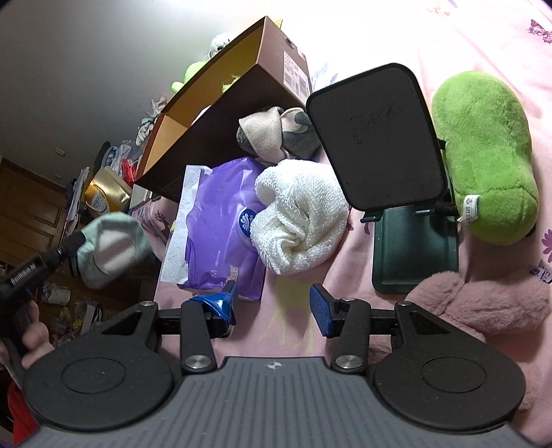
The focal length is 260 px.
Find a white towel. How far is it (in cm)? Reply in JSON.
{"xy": [297, 232], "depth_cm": 20.5}
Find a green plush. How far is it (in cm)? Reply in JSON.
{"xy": [480, 119], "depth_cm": 11.1}
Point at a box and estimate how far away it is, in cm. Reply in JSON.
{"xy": [271, 69], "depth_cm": 25.9}
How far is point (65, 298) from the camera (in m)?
1.88
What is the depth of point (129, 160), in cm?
92.1
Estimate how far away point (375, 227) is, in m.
0.21
